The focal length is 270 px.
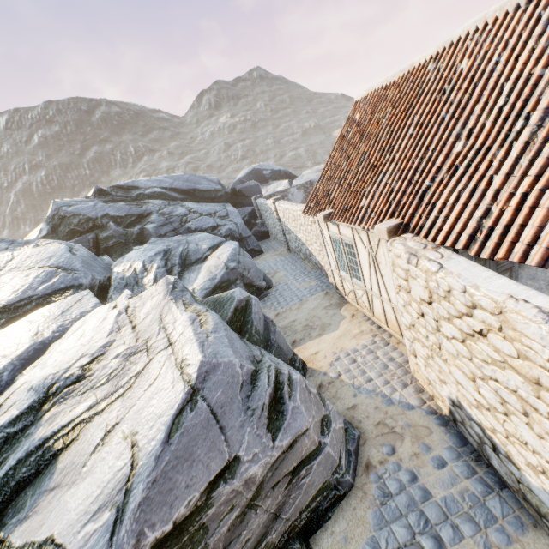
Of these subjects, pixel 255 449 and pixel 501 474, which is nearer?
pixel 255 449

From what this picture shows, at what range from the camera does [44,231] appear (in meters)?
17.0

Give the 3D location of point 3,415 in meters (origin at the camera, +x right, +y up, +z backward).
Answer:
(-4.09, -2.13, -4.14)

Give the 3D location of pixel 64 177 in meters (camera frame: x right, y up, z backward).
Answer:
(-53.91, 24.81, -70.56)

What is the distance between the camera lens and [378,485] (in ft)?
13.8

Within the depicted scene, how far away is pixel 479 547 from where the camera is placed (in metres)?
3.30

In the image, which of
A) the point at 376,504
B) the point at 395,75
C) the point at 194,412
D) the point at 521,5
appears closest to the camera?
the point at 194,412

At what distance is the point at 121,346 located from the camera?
4.36 metres

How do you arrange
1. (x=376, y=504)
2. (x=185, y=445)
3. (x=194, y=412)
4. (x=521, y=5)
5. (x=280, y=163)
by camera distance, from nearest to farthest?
1. (x=185, y=445)
2. (x=194, y=412)
3. (x=376, y=504)
4. (x=521, y=5)
5. (x=280, y=163)

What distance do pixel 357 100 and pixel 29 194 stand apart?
85757mm

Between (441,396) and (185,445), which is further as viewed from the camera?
(441,396)

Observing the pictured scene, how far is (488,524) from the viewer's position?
345cm

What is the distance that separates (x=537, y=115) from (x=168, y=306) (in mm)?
6005

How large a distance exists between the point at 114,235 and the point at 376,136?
15363 millimetres

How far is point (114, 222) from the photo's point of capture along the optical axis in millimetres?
16641

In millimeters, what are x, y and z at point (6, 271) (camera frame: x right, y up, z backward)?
(-9590, 107, -9820)

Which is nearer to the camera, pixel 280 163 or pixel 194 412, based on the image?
pixel 194 412

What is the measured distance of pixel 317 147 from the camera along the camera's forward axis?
60.6 m

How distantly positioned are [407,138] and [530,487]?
6095mm

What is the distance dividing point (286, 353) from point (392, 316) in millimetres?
2777

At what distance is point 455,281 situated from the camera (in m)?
3.31

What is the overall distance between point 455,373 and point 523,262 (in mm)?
1829

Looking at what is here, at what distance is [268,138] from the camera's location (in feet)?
241
